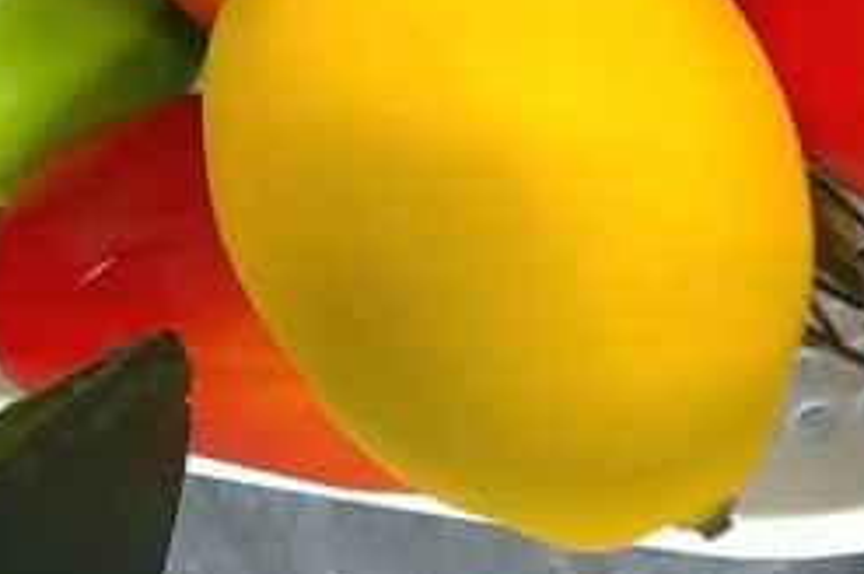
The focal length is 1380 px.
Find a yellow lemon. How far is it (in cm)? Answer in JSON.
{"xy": [508, 183], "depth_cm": 14.1}
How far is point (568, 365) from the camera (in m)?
0.141
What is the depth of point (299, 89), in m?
0.147
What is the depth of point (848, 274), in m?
0.214
